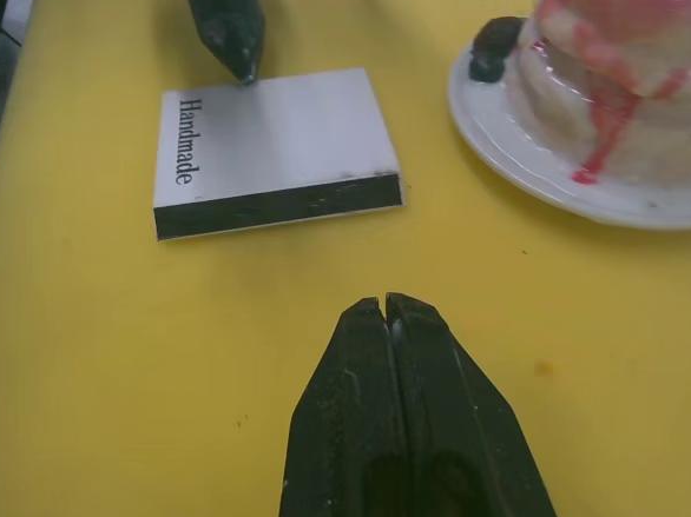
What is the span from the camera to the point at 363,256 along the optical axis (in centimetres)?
14.8

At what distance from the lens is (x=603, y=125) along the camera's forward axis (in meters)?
0.139

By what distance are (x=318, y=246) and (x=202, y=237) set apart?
39 millimetres

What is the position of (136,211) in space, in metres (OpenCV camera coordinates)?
(-0.073, -0.016, 0.162)

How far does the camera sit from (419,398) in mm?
64

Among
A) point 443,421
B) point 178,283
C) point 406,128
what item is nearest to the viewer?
point 443,421

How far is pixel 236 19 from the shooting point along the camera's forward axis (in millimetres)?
180

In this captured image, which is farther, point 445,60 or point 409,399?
point 445,60

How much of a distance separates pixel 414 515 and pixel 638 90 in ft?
0.417

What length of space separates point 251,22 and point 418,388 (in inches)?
6.73

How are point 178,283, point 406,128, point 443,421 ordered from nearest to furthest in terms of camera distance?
point 443,421 < point 178,283 < point 406,128

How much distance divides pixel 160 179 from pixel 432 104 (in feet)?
0.362

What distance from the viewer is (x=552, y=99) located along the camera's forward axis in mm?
148

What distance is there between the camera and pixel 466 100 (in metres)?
0.175

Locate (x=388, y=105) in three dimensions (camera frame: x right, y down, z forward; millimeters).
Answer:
(18, -63, 190)

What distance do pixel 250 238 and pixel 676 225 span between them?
0.134m

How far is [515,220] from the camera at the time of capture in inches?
6.13

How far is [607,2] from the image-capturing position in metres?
0.124

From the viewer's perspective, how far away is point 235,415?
12.0 cm

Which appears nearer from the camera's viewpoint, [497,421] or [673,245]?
[497,421]

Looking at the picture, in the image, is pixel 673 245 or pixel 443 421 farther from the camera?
pixel 673 245

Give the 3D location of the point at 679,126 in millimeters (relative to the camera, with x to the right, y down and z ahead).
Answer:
(96, -38, 131)

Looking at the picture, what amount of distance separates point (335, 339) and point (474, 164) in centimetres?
11.5
